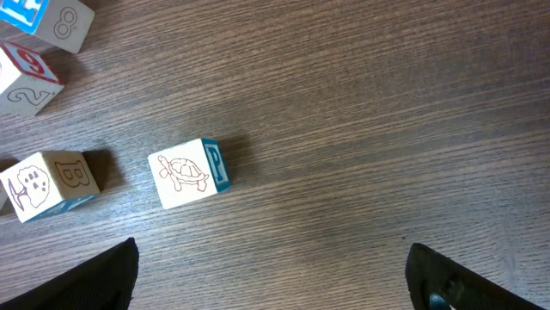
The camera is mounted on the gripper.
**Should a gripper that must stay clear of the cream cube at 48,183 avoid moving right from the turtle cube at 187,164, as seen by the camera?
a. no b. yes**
a. no

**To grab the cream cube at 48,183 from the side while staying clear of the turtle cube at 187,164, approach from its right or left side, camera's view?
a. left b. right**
a. left

